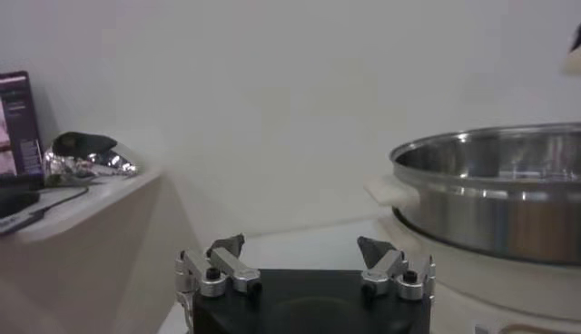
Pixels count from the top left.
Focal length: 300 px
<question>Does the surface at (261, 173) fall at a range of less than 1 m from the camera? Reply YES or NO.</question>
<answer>YES.</answer>
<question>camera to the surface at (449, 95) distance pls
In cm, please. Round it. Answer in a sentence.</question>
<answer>The surface at (449, 95) lies at roughly 67 cm from the camera.</answer>
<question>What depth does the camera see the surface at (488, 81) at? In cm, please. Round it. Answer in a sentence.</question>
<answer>The estimated depth of the surface at (488, 81) from the camera is 66 cm.</answer>
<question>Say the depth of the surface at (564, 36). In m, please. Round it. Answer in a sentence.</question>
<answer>The range from the camera to the surface at (564, 36) is 0.63 m.</answer>
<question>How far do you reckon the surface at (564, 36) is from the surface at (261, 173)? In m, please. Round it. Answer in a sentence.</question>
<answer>The direct distance between the surface at (564, 36) and the surface at (261, 173) works out to 0.72 m.</answer>
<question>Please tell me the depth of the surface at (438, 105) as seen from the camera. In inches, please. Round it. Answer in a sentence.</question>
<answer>The surface at (438, 105) has a depth from the camera of 26 in.</answer>
